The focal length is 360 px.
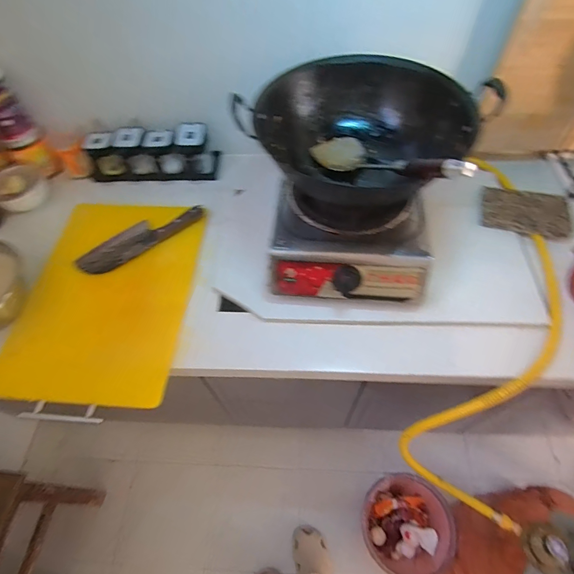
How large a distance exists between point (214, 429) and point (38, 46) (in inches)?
48.72

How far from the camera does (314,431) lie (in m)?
1.369

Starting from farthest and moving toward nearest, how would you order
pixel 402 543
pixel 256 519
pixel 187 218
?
pixel 256 519, pixel 402 543, pixel 187 218

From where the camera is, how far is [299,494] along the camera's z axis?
1276mm

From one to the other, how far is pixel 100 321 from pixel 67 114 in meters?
0.566

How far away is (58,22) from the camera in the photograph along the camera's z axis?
2.618 ft

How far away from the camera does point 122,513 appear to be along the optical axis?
1262 millimetres

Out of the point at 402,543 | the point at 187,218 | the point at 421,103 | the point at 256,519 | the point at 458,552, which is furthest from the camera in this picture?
the point at 256,519

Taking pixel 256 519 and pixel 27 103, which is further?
pixel 256 519

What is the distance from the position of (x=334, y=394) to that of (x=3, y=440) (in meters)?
1.092

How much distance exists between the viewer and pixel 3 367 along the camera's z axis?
2.189 feet

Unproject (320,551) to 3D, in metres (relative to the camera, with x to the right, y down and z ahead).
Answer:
(0.105, 0.816, 1.122)

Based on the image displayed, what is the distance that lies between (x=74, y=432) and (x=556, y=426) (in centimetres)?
179.9

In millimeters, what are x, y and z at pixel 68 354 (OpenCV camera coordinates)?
(-422, 130, 702)

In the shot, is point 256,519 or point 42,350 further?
point 256,519

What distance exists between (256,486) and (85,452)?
0.624 meters

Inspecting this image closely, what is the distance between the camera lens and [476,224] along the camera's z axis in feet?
2.654

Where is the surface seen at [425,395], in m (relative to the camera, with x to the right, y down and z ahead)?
(0.472, 0.369, 1.240)

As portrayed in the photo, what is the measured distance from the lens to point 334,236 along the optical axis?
67.8cm

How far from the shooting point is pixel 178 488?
1.285 metres

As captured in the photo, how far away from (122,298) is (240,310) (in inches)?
9.40

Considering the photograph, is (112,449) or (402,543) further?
(112,449)

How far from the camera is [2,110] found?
2.707 ft
